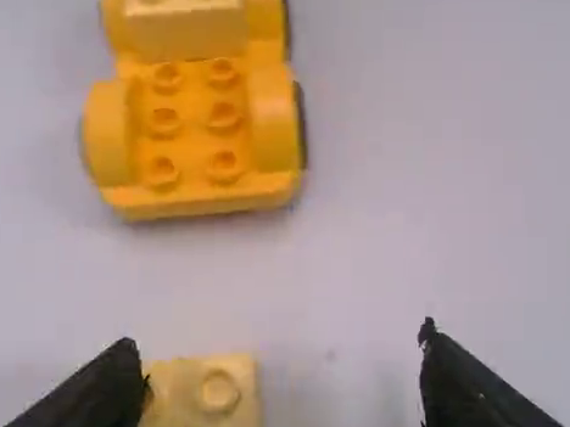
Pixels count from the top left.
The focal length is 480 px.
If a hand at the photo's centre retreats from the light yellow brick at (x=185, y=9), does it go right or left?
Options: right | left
right
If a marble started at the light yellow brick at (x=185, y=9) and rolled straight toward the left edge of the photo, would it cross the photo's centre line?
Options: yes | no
no
